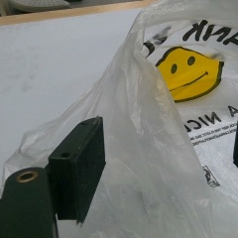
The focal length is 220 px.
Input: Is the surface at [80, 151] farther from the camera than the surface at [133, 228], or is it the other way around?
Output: surface at [133, 228]
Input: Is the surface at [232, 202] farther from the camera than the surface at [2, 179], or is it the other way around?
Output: surface at [2, 179]
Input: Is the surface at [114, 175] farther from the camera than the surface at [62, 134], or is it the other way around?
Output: surface at [62, 134]
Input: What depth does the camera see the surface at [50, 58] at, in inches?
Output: 12.5
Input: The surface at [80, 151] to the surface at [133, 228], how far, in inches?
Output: 4.3
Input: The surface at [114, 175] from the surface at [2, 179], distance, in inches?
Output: 3.7
